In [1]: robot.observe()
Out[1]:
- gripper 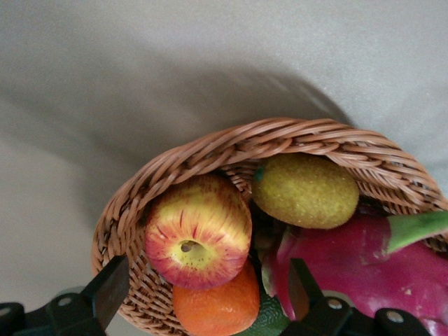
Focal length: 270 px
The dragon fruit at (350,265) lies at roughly 16.3 cm from the camera.
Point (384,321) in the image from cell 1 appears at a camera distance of 9.5 cm.
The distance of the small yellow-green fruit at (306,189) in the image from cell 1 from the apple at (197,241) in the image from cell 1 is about 7.0 cm.
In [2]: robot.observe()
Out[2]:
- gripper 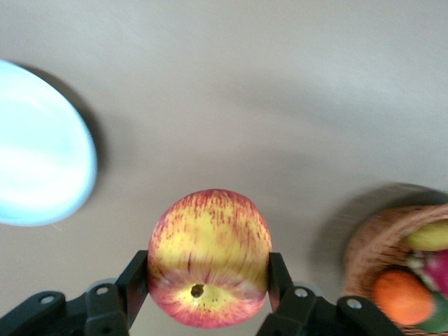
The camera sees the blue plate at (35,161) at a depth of 33.7 cm.
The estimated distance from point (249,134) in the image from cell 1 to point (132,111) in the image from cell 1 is 9.8 cm.
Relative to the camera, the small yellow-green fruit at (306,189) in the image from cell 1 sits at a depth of 15.2 cm.
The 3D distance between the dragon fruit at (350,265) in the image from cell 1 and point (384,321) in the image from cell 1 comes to 7.1 cm.
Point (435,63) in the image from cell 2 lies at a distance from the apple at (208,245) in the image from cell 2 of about 37.4 cm.
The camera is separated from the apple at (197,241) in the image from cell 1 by 16.0 cm.
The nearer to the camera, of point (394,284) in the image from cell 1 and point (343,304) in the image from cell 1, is point (343,304) in the image from cell 1.
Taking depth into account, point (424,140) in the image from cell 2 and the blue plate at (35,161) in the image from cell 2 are 51.3 cm apart.
